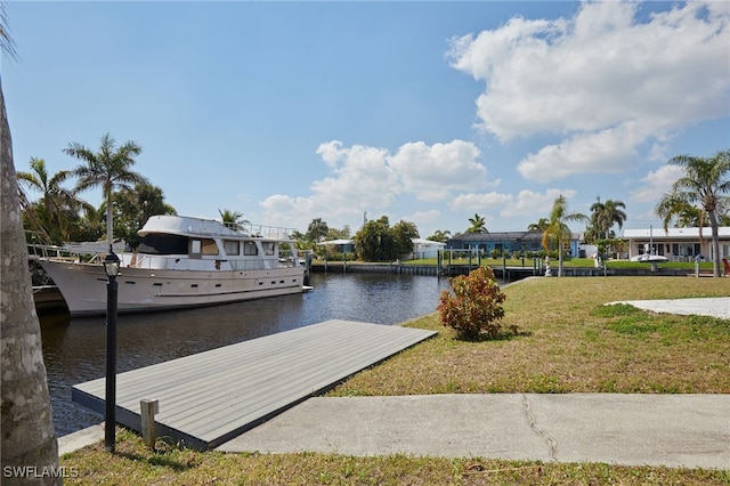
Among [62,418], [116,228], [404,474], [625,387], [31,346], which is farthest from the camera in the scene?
[116,228]

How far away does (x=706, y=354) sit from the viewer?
6.20 meters

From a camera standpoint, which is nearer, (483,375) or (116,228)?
(483,375)

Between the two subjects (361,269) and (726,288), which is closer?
(726,288)

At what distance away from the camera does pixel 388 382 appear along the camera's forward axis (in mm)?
5688

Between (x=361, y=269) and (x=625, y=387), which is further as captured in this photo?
(x=361, y=269)

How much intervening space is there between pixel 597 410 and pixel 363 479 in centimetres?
278

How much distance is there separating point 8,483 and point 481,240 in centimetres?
6003

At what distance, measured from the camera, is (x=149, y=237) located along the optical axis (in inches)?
787

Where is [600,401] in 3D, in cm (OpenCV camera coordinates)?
(269, 181, 456)

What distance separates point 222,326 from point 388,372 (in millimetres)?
10797

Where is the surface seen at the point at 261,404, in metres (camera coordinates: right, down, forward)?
(-1.28, 2.01, 4.95)

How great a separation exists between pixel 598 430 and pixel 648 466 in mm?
701

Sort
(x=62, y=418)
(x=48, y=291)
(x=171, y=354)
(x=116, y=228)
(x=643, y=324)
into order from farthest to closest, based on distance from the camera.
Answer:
(x=116, y=228), (x=48, y=291), (x=171, y=354), (x=643, y=324), (x=62, y=418)

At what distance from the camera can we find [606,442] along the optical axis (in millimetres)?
3562

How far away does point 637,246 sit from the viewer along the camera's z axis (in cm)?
4156

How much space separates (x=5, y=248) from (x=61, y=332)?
1493cm

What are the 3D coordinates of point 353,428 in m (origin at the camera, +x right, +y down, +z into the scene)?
(-0.13, 1.95, 4.20)

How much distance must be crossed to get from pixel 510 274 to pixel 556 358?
33409 mm

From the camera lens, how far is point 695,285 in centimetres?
1588

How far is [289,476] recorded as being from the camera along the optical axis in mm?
3242

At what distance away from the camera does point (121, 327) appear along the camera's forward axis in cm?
1461

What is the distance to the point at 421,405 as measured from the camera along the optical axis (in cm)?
470
